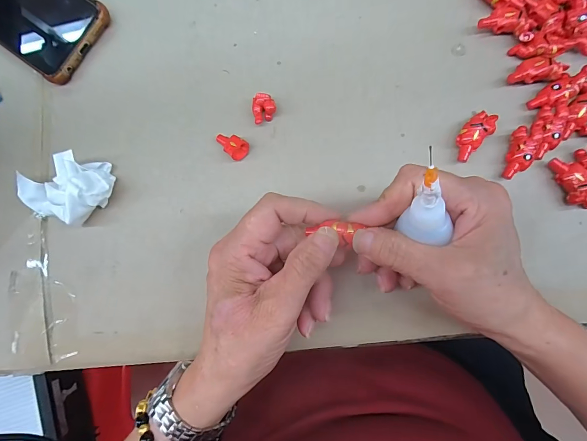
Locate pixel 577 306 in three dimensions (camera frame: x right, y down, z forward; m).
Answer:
(0.208, 0.063, 0.232)

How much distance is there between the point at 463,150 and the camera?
23.3 centimetres

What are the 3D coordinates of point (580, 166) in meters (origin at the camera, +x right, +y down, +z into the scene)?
(0.201, -0.038, 0.222)

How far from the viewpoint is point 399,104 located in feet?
0.83

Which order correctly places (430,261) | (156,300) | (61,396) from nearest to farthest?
(430,261) < (156,300) < (61,396)

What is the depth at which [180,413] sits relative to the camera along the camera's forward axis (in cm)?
18.7

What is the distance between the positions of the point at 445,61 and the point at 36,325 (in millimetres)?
386

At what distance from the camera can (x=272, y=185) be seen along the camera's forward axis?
251mm

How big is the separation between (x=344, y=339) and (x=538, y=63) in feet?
0.81

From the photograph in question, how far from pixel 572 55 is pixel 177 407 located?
375 millimetres

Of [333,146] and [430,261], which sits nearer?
[430,261]

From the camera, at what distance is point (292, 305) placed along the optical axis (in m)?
0.17

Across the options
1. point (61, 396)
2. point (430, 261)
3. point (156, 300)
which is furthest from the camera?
point (61, 396)

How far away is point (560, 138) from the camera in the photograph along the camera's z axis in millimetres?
224

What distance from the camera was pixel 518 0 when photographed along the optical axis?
9.43 inches

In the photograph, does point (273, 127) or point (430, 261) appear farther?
point (273, 127)

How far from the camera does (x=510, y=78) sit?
23.5cm

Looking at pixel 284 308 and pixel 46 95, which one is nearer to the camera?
pixel 284 308

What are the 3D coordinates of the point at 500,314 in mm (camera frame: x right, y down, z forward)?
(110, 50, 168)

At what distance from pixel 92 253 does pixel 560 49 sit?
0.39 metres

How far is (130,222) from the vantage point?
0.25m

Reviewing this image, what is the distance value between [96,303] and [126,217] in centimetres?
7.2

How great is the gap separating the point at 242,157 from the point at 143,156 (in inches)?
3.22
